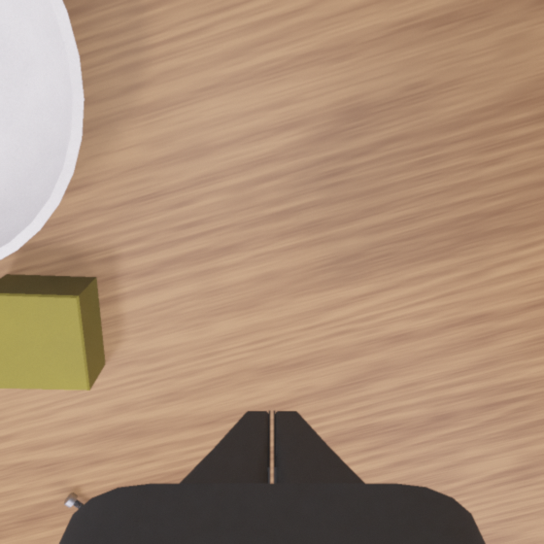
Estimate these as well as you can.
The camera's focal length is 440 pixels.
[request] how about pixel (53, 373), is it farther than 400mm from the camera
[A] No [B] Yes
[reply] A
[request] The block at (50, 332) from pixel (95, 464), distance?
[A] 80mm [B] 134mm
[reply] A
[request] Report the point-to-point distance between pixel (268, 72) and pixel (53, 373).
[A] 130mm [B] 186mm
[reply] A
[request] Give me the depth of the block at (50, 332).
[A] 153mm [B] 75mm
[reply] A
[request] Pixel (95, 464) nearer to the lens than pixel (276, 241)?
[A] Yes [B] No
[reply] B
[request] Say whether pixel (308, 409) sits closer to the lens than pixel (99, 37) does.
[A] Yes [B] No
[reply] B
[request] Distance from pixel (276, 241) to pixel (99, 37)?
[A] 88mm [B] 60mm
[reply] A
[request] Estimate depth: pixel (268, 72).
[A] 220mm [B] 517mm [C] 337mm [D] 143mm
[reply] D
